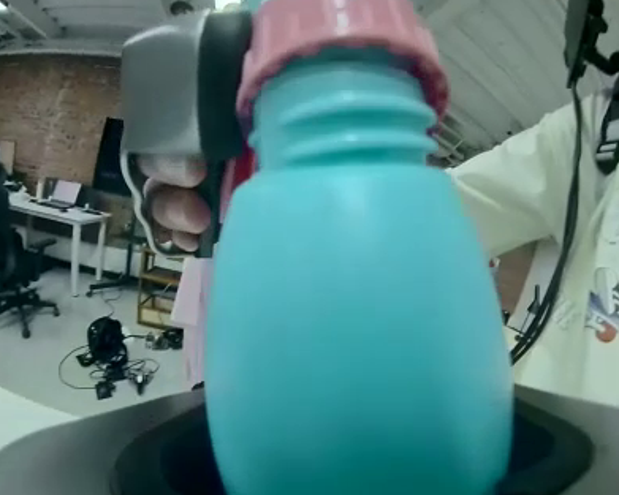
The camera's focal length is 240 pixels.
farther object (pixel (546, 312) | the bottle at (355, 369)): pixel (546, 312)
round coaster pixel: No round coaster in view.
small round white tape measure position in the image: No small round white tape measure visible.
